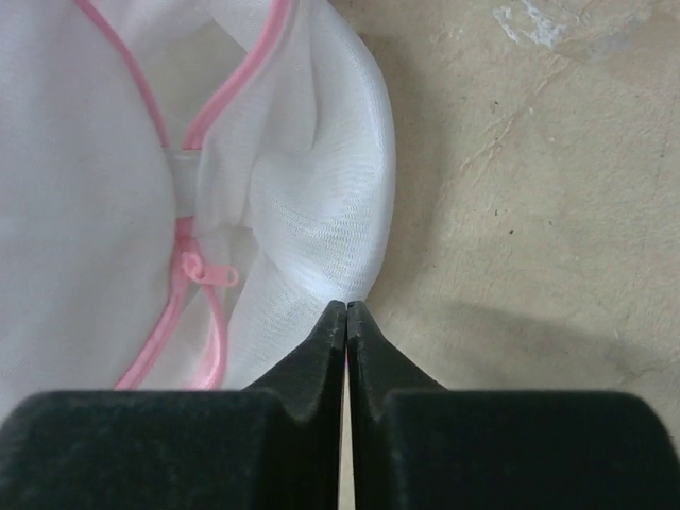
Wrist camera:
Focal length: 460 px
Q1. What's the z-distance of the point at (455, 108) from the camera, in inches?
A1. 6.6 inches.

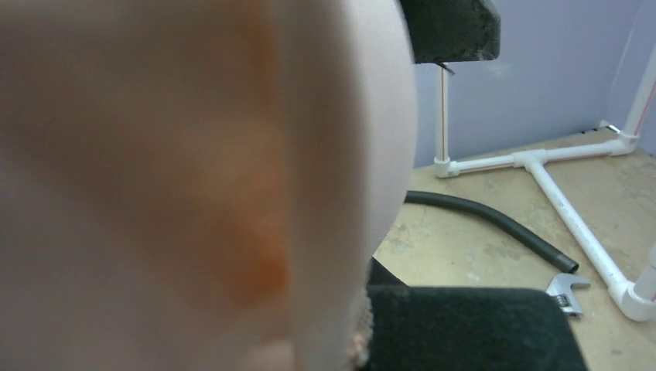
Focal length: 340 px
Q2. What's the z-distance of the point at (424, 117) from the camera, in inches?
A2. 30.3 inches.

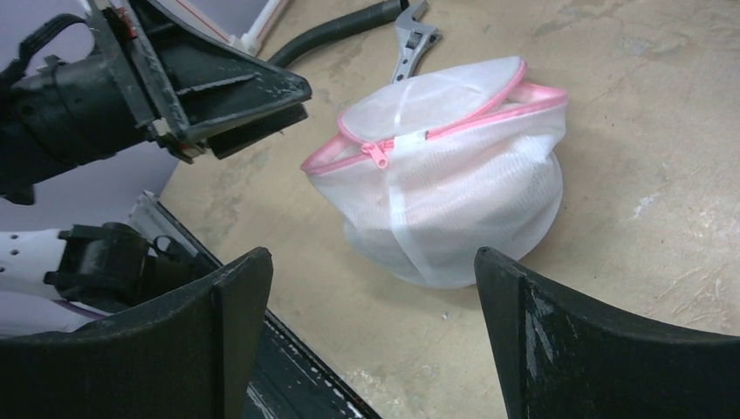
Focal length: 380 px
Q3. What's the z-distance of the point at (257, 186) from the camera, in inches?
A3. 20.2 inches.

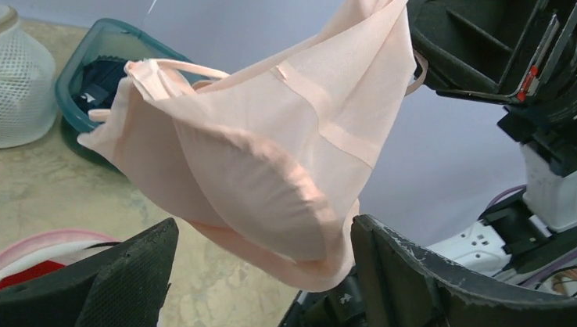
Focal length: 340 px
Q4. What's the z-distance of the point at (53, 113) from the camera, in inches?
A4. 17.8 inches.

